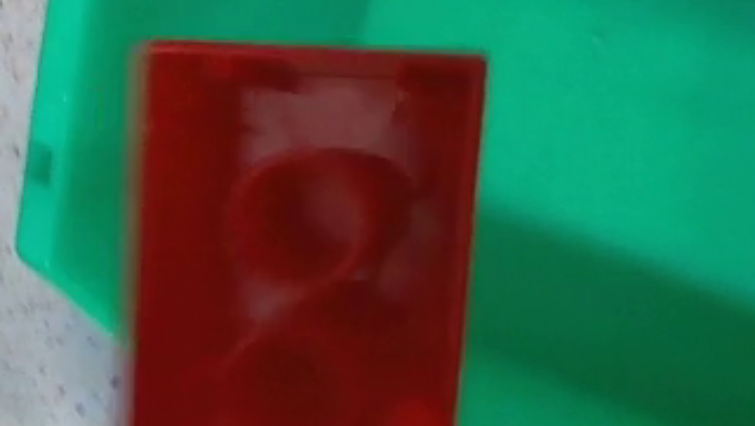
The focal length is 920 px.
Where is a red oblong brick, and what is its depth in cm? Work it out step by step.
Position in the image: (302, 370)
Edges: (130, 384), (456, 407)
Size in pixels = √((456 - 130)² + (407 - 384)²) = 327 px
Real size ≈ 3.3 cm
Depth = focal length × real size / size in pixels = 920 × 3.3 / 327 = 9.3 cm
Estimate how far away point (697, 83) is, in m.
0.156
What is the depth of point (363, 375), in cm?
8.9
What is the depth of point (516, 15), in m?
0.174
